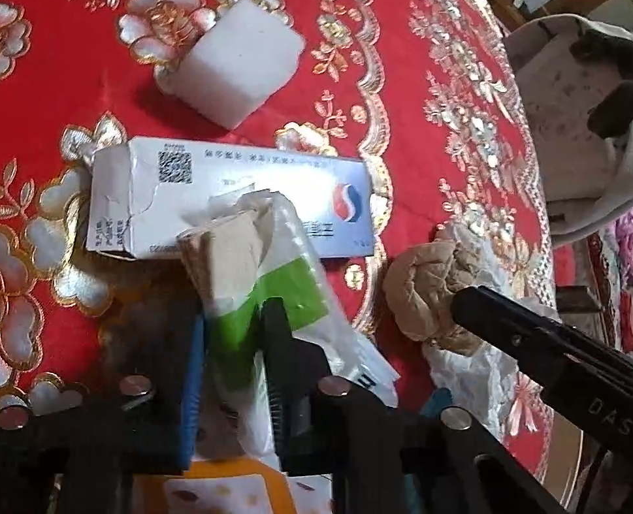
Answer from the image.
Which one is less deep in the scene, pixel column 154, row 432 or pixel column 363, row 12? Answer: Pixel column 154, row 432
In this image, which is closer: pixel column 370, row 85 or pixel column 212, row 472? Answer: Pixel column 212, row 472
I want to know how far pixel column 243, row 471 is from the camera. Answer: 119 millimeters
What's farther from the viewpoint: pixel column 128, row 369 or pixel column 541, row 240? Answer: Pixel column 541, row 240
